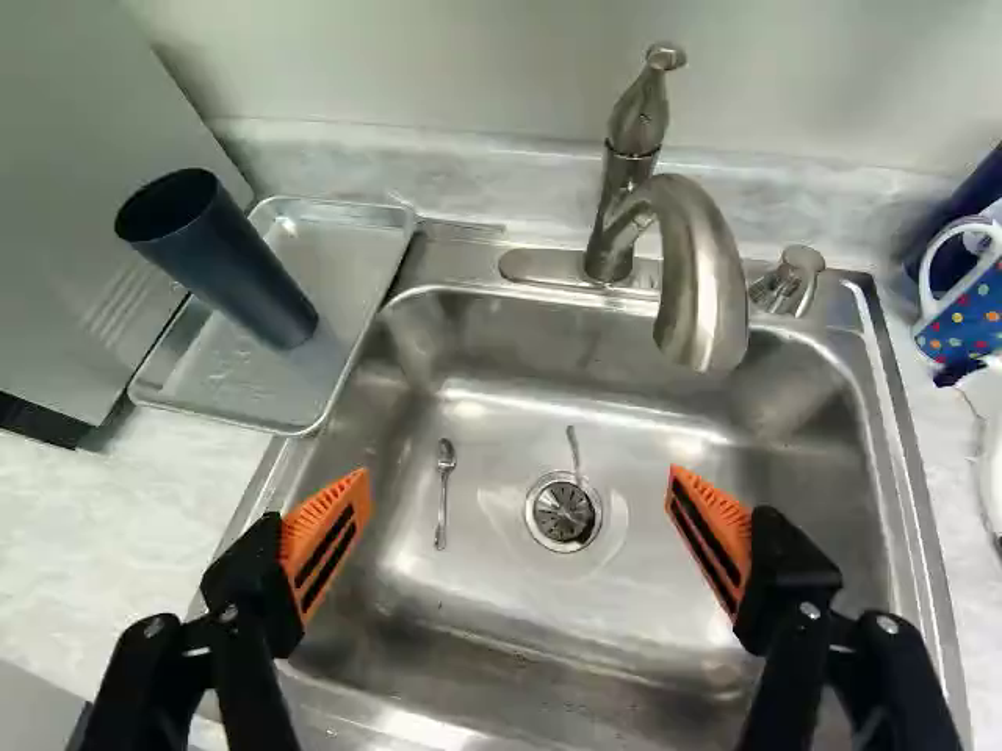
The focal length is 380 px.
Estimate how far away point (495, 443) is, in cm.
59.0
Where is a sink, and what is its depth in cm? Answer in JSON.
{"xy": [501, 604], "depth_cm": 49.7}
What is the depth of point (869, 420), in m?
0.367
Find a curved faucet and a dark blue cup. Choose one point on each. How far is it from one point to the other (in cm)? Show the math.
Curved faucet: pixel (706, 276), depth ≈ 20.1 cm
Dark blue cup: pixel (251, 282), depth ≈ 35.0 cm
Gap across the image ≈ 35.3 cm
Depth gap = 35.0 - 20.1 = 14.9 cm
Total distance = √(gap across the image² + depth gap²) = √(35.3² + 14.9²) = 38.3 cm
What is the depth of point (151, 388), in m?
0.403
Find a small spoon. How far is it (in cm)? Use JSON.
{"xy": [443, 484], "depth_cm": 56.5}
